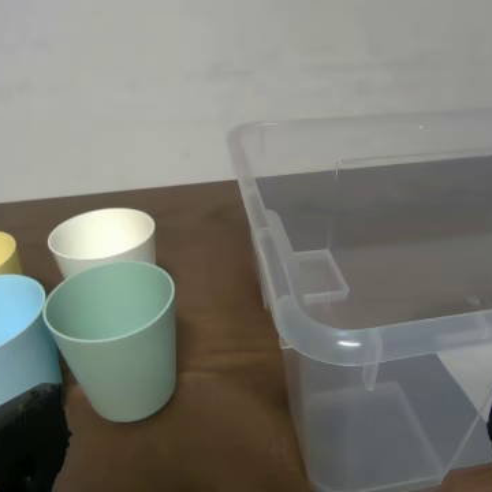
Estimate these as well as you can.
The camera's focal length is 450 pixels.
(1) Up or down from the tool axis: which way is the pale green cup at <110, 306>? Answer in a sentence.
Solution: To aim directly at the pale green cup at <110, 306>, the end effector must shift, in its own frame, down.
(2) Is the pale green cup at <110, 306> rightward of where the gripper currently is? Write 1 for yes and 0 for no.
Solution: 0
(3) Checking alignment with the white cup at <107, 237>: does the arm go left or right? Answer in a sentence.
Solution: The white cup at <107, 237> lies to the gripper's left.
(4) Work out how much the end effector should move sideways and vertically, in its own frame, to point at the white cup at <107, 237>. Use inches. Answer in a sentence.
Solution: To center the white cup at <107, 237> on the tool axis, the gripper moves 5.3 inches left and 3.2 inches down.
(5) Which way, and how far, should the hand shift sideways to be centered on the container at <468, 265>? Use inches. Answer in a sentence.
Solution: The TCP must translate sideways to align with the container at <468, 265>, by 7.5 inches right.
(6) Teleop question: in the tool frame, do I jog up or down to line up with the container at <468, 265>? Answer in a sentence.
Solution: To aim directly at the container at <468, 265>, the end effector must shift, in its own frame, down.
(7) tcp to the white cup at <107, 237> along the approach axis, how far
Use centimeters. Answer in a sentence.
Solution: The forward offset of the white cup at <107, 237> from the gripper's fingertips along the gripper's axis is 26.0 centimeters.
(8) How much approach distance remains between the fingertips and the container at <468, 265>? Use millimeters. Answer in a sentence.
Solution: The remaining forward travel before the fingers are even with the container at <468, 265> is 302 millimeters.
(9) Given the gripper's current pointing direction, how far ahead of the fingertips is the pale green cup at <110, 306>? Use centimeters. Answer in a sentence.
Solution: Along the gripper's pointing direction, the pale green cup at <110, 306> lies ahead of the fingertips by 18.7 centimeters.
